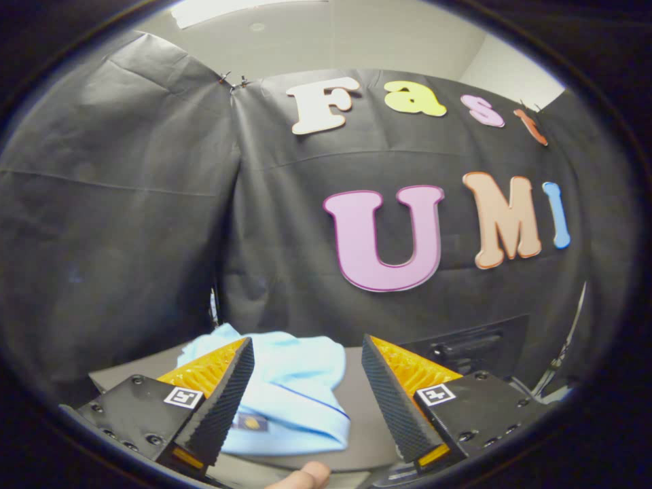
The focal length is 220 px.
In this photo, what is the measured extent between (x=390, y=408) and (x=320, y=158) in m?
0.627

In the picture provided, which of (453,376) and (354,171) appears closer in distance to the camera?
(453,376)

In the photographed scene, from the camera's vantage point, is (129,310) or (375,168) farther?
(375,168)

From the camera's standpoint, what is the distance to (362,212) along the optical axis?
553 mm

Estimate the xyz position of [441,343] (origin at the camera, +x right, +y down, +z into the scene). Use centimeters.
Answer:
(20.9, 19.9, 32.0)

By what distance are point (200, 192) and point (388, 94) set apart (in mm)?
704

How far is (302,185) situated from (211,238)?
28.9cm

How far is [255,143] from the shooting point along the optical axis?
603 millimetres

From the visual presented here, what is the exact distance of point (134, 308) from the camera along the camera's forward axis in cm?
27.9

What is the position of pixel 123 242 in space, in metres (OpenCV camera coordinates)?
(-0.361, -0.009, 0.275)

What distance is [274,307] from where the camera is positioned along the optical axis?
0.560 meters

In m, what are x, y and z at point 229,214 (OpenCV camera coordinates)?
(-0.258, -0.096, 0.558)

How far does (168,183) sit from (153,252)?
0.174 metres

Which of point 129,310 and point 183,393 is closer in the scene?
point 183,393

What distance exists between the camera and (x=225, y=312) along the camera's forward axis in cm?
53.2

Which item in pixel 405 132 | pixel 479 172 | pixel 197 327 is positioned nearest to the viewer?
pixel 197 327

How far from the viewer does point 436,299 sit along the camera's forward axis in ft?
1.671

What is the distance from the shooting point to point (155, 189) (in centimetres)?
34.2

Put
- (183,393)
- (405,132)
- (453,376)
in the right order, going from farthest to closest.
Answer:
(405,132) → (453,376) → (183,393)

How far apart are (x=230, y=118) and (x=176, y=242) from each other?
525 mm

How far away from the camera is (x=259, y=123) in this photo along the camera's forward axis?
62.5 cm

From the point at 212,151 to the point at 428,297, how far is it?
719mm

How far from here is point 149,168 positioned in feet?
1.072
